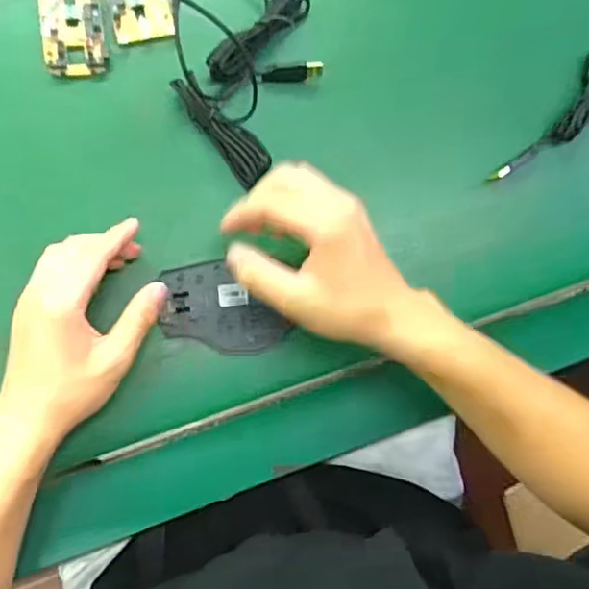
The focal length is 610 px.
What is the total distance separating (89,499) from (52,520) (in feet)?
0.094

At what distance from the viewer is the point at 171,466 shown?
1.523 feet

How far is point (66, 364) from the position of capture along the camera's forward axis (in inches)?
14.89

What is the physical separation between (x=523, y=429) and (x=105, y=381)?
27.1 cm

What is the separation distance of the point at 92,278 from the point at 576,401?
1.047 ft

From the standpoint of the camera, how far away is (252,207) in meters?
0.389

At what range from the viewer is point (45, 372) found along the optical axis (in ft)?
1.223

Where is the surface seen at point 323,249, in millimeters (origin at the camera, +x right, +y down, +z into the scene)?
(16, -27, 382)

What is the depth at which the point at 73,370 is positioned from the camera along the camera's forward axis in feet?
1.251

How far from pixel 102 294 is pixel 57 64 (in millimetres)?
179

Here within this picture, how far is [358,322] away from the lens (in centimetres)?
39.2

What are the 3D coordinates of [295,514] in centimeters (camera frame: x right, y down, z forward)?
(-0.1, 18.8, 52.0)

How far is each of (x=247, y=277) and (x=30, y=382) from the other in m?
0.151

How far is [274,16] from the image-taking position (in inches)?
18.78

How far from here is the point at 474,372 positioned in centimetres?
39.0

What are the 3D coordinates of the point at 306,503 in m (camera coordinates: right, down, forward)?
(0.009, 0.184, 0.533)

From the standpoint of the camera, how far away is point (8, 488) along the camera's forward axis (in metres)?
0.363
